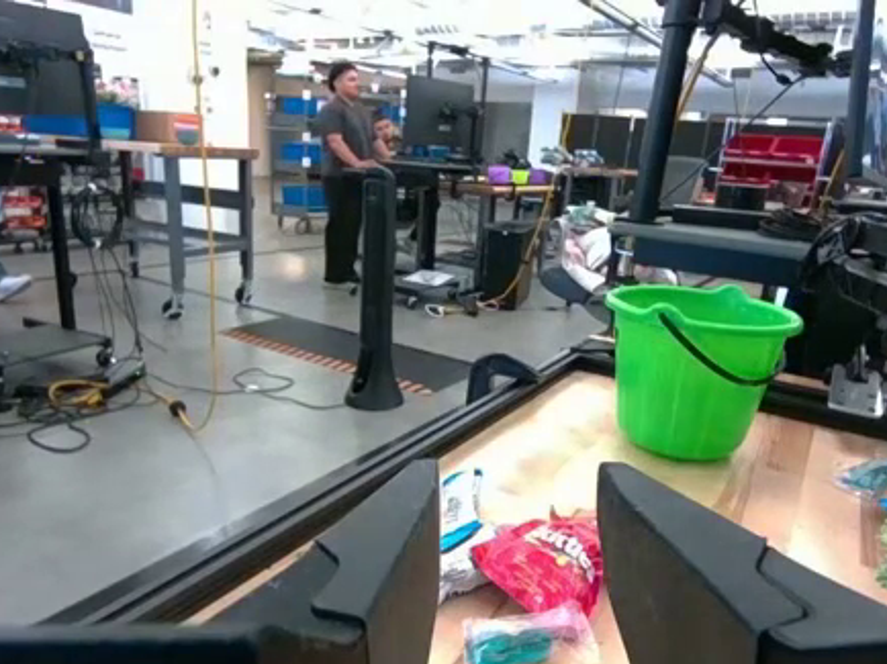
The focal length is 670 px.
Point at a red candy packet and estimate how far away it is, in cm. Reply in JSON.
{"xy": [540, 560], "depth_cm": 38.2}
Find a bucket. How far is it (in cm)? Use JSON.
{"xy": [697, 336], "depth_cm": 51.9}
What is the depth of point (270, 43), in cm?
574.7
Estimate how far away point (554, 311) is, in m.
4.902
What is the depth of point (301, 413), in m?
2.815
